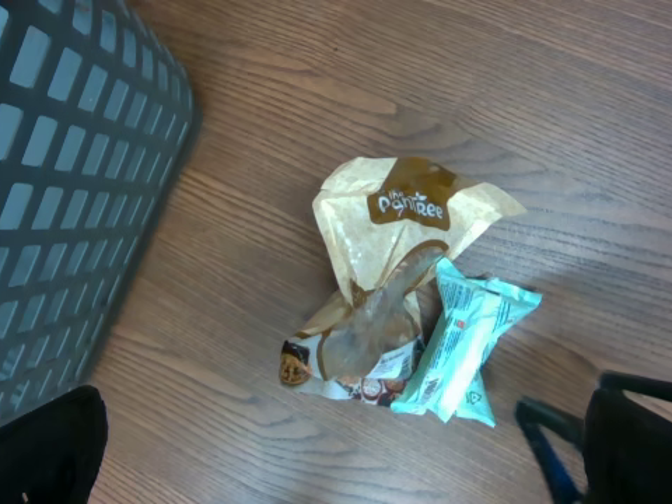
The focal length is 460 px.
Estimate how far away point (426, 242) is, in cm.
33.6
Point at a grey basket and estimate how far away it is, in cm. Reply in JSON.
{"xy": [46, 114], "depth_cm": 23.7}
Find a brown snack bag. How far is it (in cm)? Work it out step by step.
Location: (403, 214)
Edge pixels: (294, 387), (443, 168)
Size in pixels = √((443 − 294)² + (387 − 168)²) = 265 px
True size ≈ 19.1 cm
Distance from the camera = focal length × true size ÷ size in pixels = 460 × 19.1 ÷ 265 = 33.2 cm
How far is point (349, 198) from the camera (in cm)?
32.5
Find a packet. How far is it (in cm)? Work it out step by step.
Location: (485, 303)
Edge pixels: (439, 416), (490, 279)
Size in pixels = √((490 − 439)² + (416 − 279)²) = 146 px
True size ≈ 11.1 cm
Distance from the camera = focal length × true size ÷ size in pixels = 460 × 11.1 ÷ 146 = 35.0 cm
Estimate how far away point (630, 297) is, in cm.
35.9
